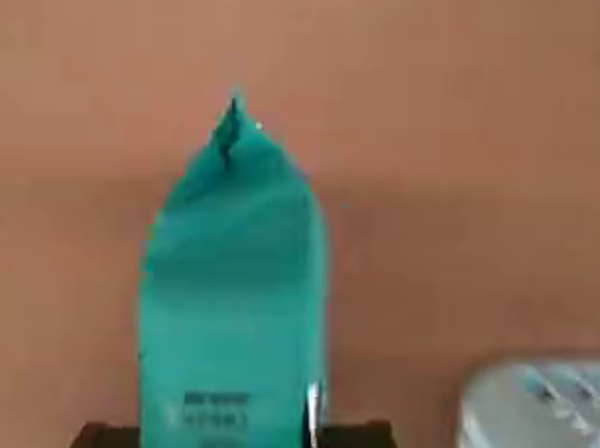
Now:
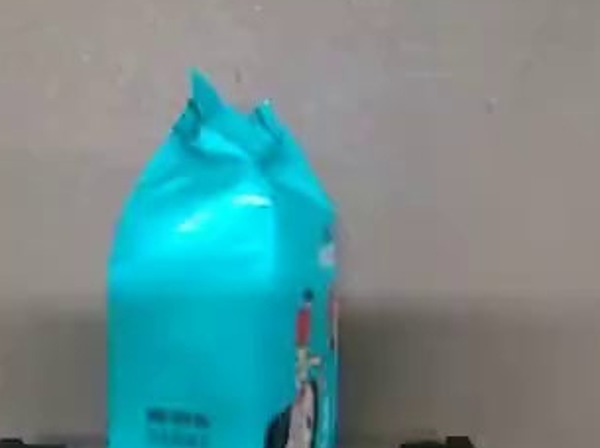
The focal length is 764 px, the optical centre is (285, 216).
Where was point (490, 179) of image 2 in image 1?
[164, 40]
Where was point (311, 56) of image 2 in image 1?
out of view
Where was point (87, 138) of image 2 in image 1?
out of view
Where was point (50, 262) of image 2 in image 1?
out of view
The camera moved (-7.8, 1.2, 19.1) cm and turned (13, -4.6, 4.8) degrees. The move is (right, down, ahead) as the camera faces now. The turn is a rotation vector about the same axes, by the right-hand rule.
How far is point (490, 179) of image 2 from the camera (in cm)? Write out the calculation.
In image 1: (164, 40)
Lens distortion: small
Corrected for the turn = (164, 40) rotated by (-13, 4.6, -4.8) degrees = (222, 225)
Parallax in x = 222 - 490 = -268 px
Pixels from centre = 222 - 285 = -63 px
Depth = (focal length × move right - pixels from centre × move ahead) / parallax = (764 × (-7.8) - (-63) × 19.1) / (-268) = (-5959.2 - (-1203.3)) / (-268) = -4755.9 / (-268) = 17.7 cm
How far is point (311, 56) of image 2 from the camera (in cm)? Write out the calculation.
In image 1: out of view, so can't triangulate
Estimated depth ≈ 17.5 cm
